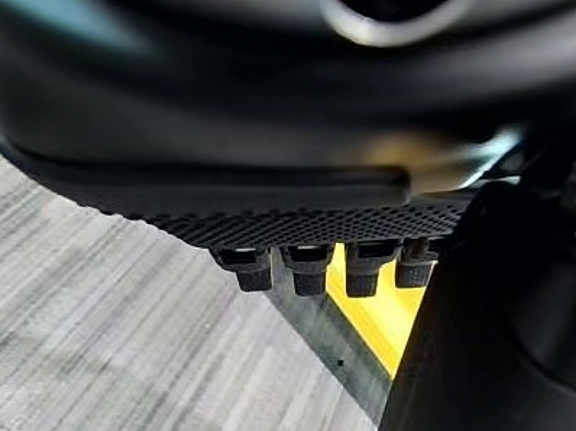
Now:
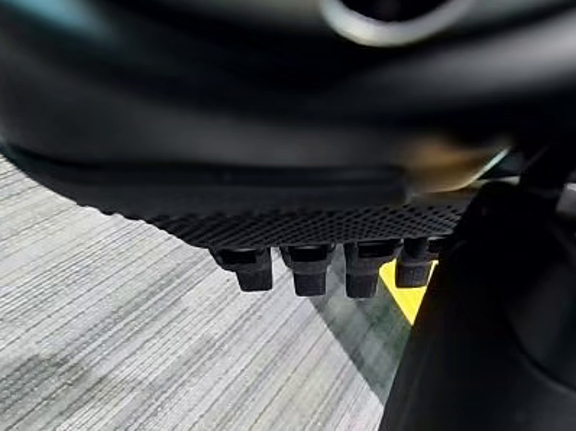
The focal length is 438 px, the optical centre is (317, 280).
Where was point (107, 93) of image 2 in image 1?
on the gripper
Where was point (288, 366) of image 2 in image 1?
[169, 273]
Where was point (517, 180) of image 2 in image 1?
on the gripper
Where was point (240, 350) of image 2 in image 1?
[113, 260]
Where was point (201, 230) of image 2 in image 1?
on the gripper
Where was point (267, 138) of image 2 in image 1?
on the gripper
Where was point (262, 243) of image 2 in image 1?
on the gripper
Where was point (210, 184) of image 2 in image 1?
on the gripper
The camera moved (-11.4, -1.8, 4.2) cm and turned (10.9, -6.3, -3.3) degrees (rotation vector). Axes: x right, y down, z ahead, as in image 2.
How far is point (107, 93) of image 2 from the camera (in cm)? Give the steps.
Same point in image 1: it moves with the camera, so can't triangulate
Depth ≈ 5.0 cm
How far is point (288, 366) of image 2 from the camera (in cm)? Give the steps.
Same point in image 1: (169, 273)
Lens distortion: small
With the camera's turn undone = (169, 273) rotated by (-10.9, 6.3, 3.3) degrees = (218, 349)
Parallax in x = 218 − 288 = -70 px
Pixels from centre = 218 − 317 = -99 px
Depth = (focal length × move right − pixels from centre × move ahead) / parallax = (438 × (-11.4) − (-99) × 4.2) / (-70) = (-4993.2 − (-415.8)) / (-70) = -4577.4 / (-70) = 65.4 cm
